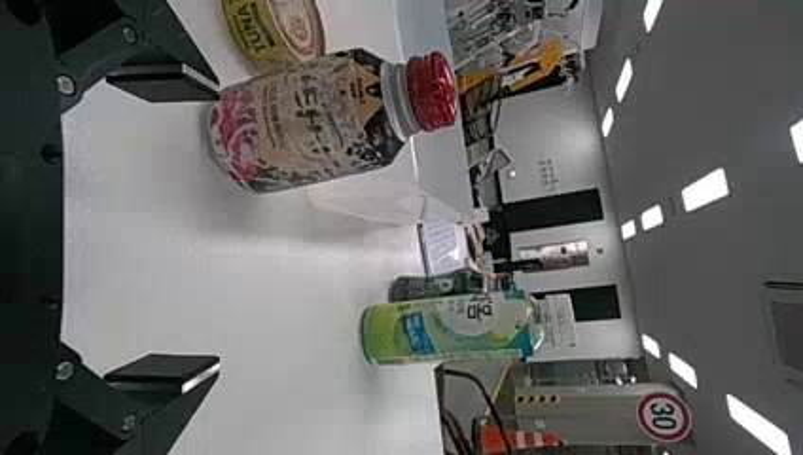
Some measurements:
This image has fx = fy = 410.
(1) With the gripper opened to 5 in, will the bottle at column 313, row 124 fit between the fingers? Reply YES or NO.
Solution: YES.
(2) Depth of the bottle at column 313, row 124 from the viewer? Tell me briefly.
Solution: 8 in from the camera.
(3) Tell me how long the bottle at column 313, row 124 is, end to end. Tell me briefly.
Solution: About 5 in.
